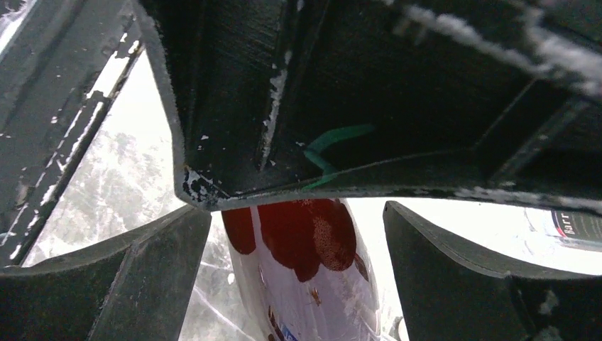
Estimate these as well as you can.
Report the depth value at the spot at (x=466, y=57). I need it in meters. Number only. 0.042
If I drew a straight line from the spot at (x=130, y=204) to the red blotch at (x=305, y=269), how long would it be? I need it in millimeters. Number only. 177
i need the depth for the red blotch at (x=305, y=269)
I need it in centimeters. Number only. 10.4
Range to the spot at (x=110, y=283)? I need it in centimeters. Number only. 7.6
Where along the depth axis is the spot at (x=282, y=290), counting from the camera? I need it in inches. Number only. 4.3
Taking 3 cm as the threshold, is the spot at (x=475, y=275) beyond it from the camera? yes
